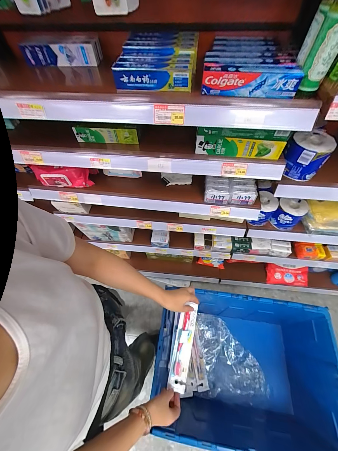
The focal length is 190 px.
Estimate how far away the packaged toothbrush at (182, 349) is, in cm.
57.4
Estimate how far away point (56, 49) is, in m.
0.49
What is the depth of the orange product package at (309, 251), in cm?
99.4
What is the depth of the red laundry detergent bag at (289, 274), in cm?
126.4
